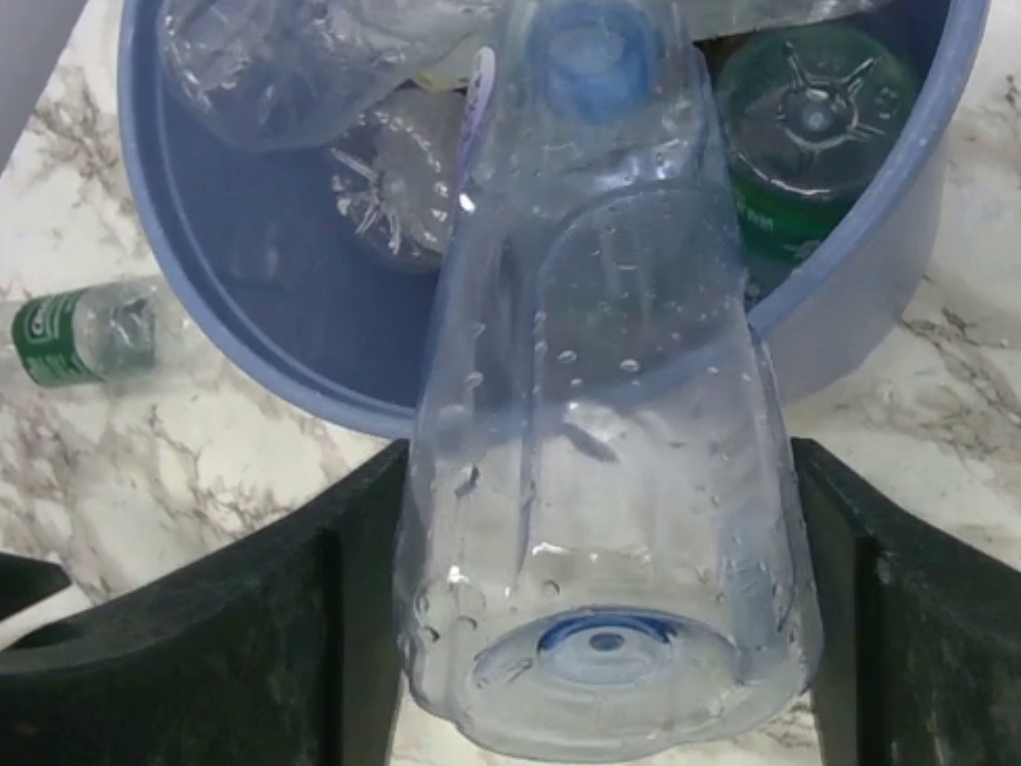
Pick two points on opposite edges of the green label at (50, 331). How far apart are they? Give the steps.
True span ≈ 5.7 cm
Opposite edges: (44, 296), (60, 385)
Span in the image = √((60 − 44)² + (385 − 296)²) = 90 px
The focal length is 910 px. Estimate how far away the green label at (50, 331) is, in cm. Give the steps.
Distance = focal length × true span ÷ span in the image = 910 × 5.7 ÷ 90 = 57.6 cm
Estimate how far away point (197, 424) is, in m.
0.593
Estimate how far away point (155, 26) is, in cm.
26.9
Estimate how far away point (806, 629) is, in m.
0.121
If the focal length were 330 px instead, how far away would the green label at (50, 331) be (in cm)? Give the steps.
Distance = focal length × true span ÷ span in the image = 330 × 5.7 ÷ 90 = 20.9 cm
